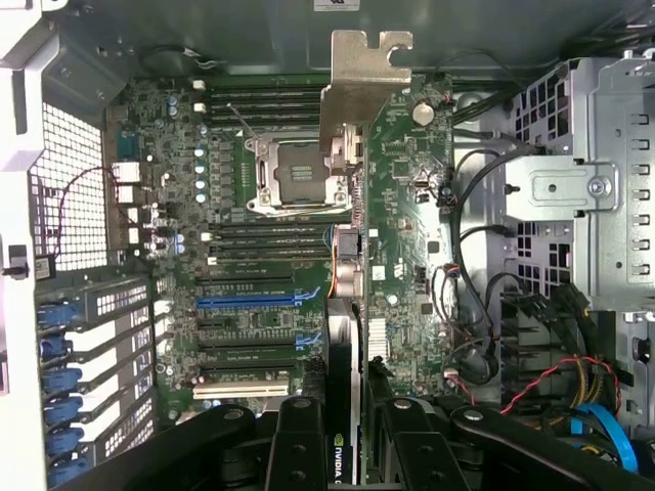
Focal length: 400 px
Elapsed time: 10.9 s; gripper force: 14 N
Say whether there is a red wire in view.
Yes, there is.
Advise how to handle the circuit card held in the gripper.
Hold it by its edges and avoid touching the components.
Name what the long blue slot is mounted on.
The green motherboard.
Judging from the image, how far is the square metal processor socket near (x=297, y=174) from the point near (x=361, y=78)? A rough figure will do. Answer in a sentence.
In the real scene, the square metal processor socket near (x=297, y=174) and the point near (x=361, y=78) are separated by 0.26 metres, point to point.
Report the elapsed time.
10.9 s
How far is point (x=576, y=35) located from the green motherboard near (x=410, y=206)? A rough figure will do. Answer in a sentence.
The Euclidean distance from point (x=576, y=35) to the green motherboard near (x=410, y=206) measures 0.18 metres.
